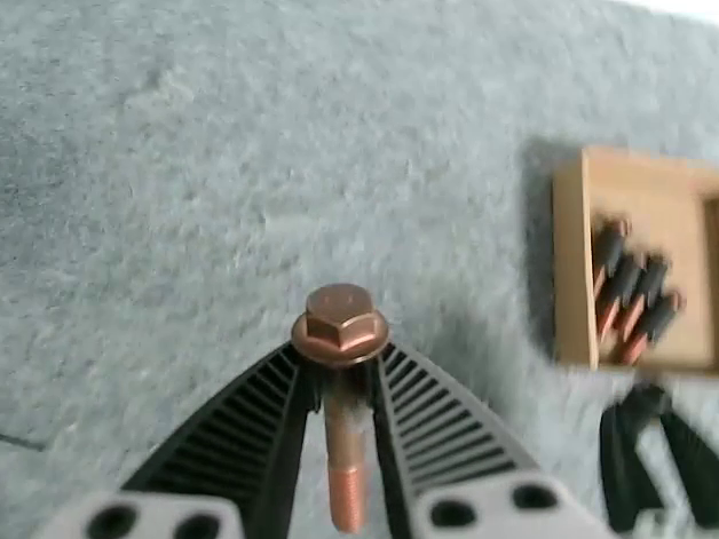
I want to know how far point (x=4, y=158) is from the copper bolt at (x=339, y=330).
A: 0.31 m
B: 0.15 m
C: 0.07 m
-> A
what is distance of the copper bolt at (x=339, y=330) to the camera
A: 0.11 m
B: 0.07 m
-> A
Work out how far point (x=646, y=403) is from the camera's viewpoint.
A: 1.02 m
B: 0.51 m
C: 0.25 m
D: 0.13 m
-> C
Tell me the distance from the viewpoint to point (x=663, y=63).
A: 0.24 m
B: 0.13 m
C: 0.08 m
D: 0.43 m
-> D
Now find how far point (x=81, y=385) is from point (x=669, y=293).
A: 0.66 m
B: 1.83 m
C: 1.10 m
D: 0.40 m
-> D
